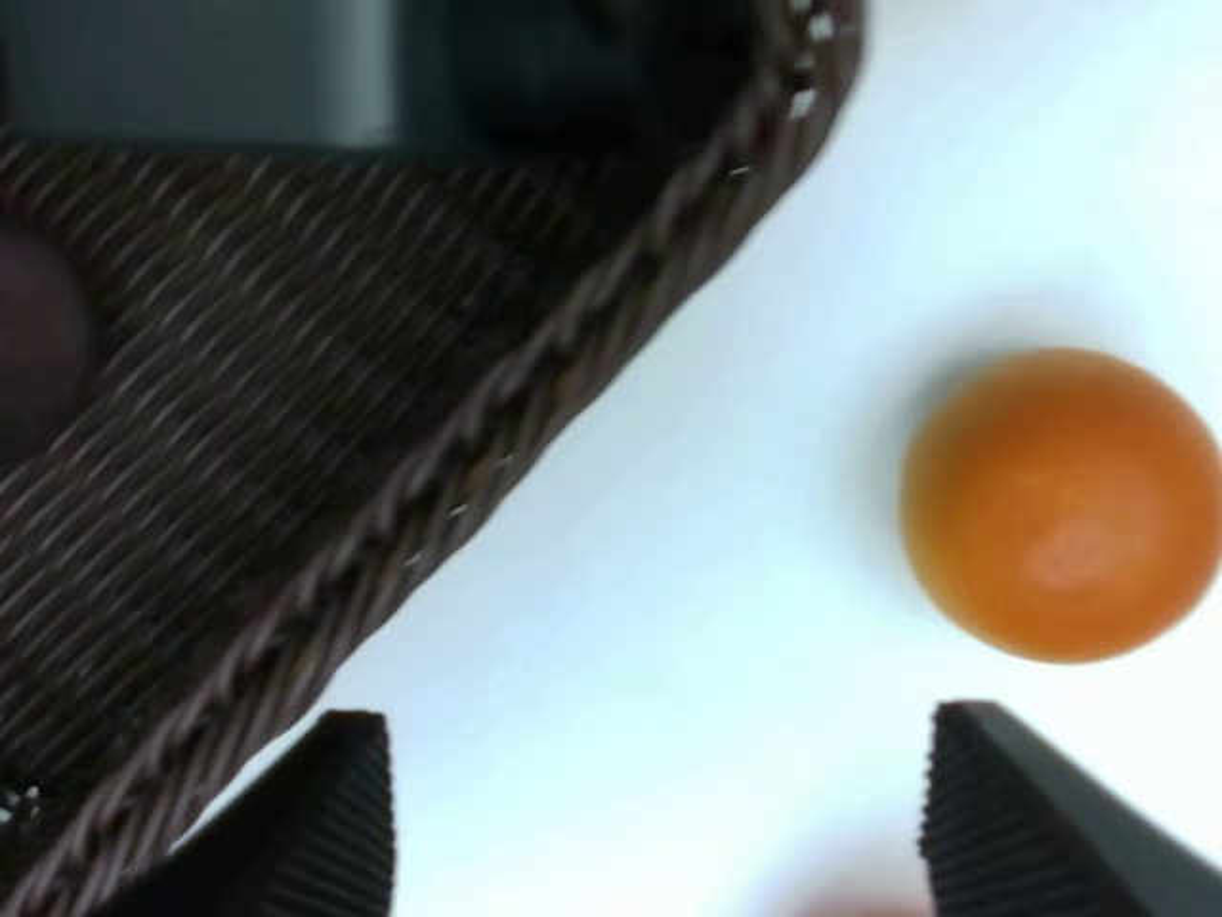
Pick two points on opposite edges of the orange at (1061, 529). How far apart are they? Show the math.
Real span ≈ 6.4 cm
Edge pixels: (1061, 350), (1061, 660)
Apparent span = 660 − 350 = 310 px
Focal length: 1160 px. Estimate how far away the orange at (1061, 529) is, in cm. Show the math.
Depth = focal length × real span ÷ apparent span = 1160 × 6.4 ÷ 310 = 23.9 cm
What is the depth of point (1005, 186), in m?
0.26
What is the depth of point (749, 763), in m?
0.29
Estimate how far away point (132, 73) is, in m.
0.18
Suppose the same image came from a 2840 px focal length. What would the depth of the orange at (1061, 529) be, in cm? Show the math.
Depth = focal length × real span ÷ apparent span = 2840 × 6.4 ÷ 310 = 58.6 cm
